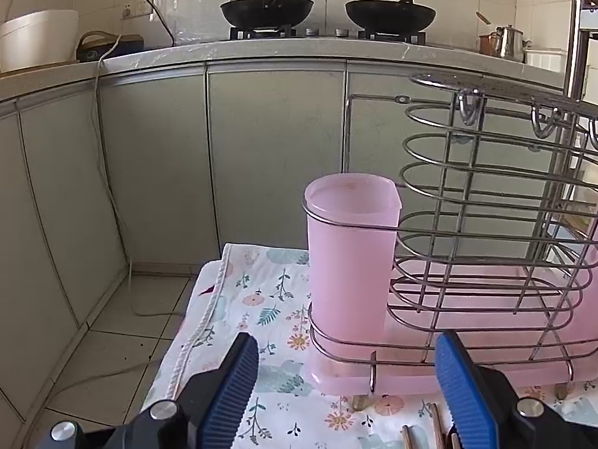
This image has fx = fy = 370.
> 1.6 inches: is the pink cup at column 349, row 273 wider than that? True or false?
true
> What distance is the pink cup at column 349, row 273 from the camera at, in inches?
Estimated at 9.1 inches.
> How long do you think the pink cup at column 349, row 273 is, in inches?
Roughly 5.4 inches at its longest.
